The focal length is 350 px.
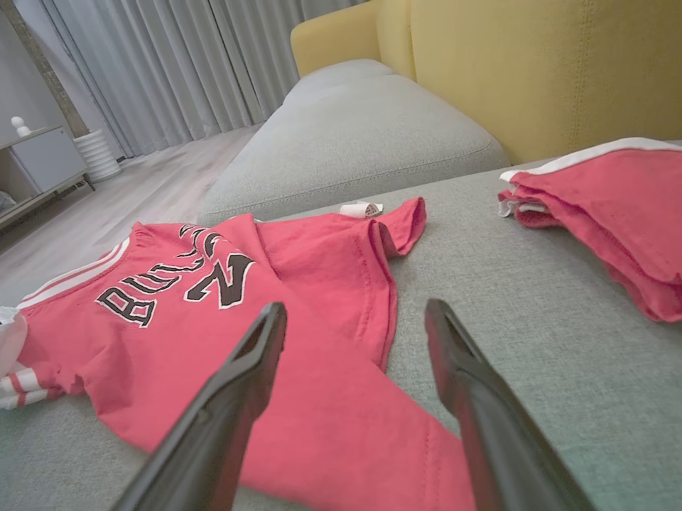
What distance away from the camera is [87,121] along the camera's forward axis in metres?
3.21

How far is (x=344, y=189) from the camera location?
57.8 cm

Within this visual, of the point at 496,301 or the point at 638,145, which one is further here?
the point at 638,145

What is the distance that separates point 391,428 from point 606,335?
0.11 meters

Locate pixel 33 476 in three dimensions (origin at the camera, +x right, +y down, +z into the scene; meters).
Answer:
(-0.159, 0.114, 0.169)

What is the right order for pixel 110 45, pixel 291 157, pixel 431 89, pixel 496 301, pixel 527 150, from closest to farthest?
pixel 496 301, pixel 527 150, pixel 291 157, pixel 431 89, pixel 110 45

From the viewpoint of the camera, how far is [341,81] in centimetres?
155.8

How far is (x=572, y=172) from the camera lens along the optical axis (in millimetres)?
232

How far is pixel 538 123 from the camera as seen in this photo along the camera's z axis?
53.4 centimetres

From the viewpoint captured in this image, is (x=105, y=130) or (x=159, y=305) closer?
(x=159, y=305)

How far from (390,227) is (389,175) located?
31.3 centimetres

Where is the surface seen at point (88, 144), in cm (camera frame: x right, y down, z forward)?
(-202.1, -88.9, 288.5)

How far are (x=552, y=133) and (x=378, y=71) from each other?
129.2cm

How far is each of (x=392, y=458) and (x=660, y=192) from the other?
0.665ft

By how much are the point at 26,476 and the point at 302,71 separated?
3.02 m

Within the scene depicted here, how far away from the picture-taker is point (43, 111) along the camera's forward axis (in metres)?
2.81

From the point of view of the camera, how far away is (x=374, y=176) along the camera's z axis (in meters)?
0.57

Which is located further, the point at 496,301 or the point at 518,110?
the point at 518,110

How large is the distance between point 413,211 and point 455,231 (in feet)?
0.12

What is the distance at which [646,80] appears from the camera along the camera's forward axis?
42.6 centimetres

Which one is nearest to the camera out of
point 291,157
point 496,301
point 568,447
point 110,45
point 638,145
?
point 568,447

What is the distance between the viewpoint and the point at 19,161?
2217 mm

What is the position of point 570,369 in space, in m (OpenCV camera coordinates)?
(0.103, 0.051, 0.148)
